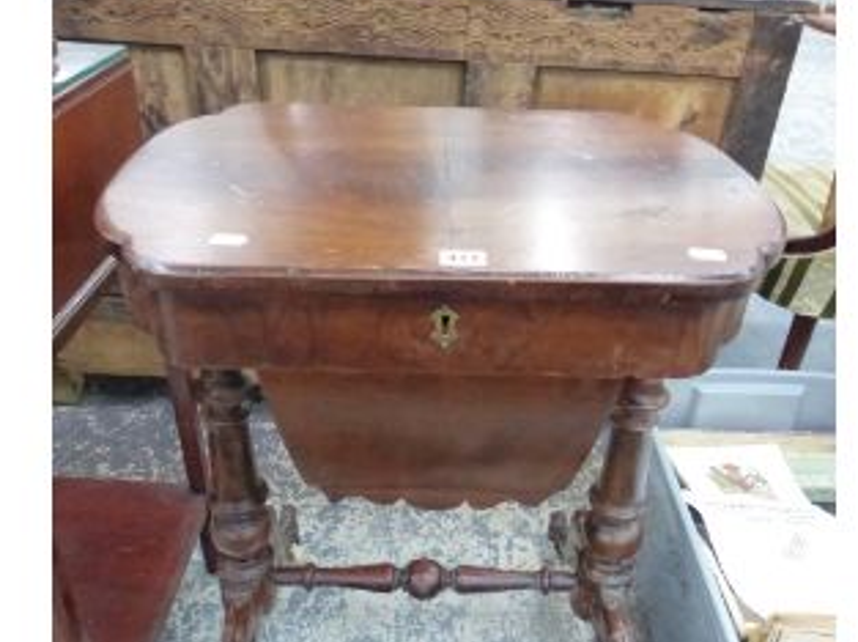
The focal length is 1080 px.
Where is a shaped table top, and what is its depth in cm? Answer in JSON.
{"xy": [437, 198], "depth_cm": 99.0}
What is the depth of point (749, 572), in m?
1.258
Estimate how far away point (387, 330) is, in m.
0.900
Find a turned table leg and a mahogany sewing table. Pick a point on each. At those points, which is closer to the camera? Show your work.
Turned table leg: at (239, 588), depth ≈ 116.4 cm
Mahogany sewing table: at (431, 341), depth ≈ 90.6 cm
Depths: 90.6 < 116.4
Closer: mahogany sewing table
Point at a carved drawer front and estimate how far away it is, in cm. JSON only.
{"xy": [445, 330], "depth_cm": 90.0}
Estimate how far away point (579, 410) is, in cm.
115.6
